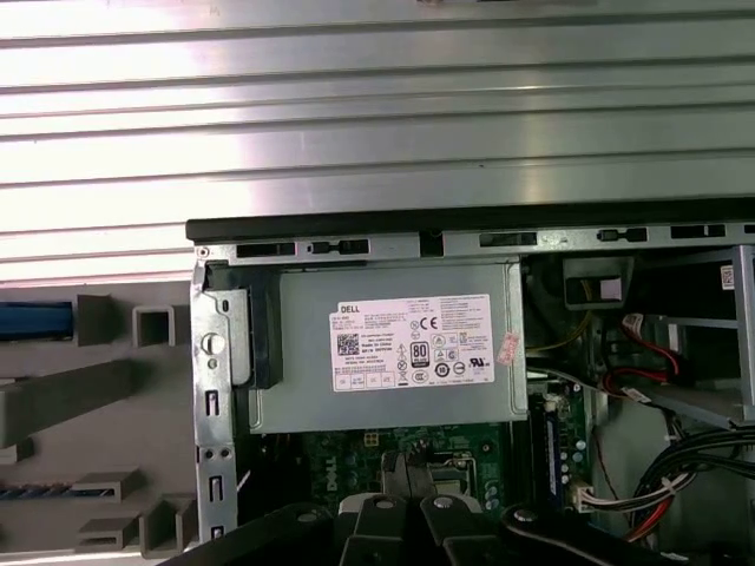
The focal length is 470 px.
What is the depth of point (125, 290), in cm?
37.3
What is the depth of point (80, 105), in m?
0.380
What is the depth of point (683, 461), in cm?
31.0
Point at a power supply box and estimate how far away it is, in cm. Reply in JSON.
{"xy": [389, 367], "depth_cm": 22.2}
